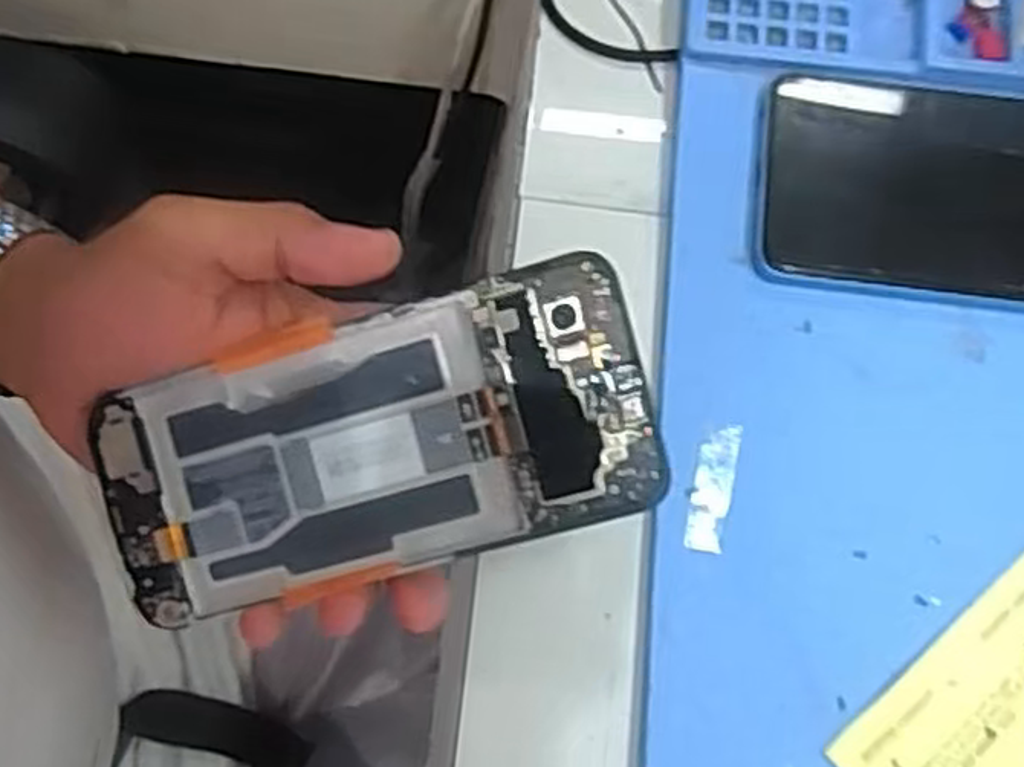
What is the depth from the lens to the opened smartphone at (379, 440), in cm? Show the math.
Edges: (104, 508), (642, 368)
Actual span across the view ≈ 16.8 cm
Apparent span = √((642 - 104)² + (508 - 368)²) = 556 px
Focal length ≈ 1030 px
Depth = focal length × actual span / apparent span = 1030 × 16.8 / 556 = 31.1 cm
